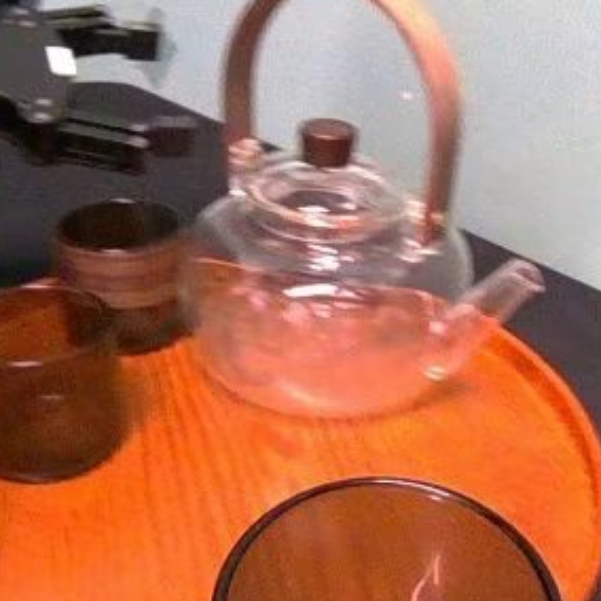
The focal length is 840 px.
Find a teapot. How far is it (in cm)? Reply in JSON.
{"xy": [331, 303], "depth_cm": 36.1}
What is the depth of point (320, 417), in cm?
39.3
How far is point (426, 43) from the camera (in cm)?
31.9
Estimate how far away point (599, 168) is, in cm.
51.7
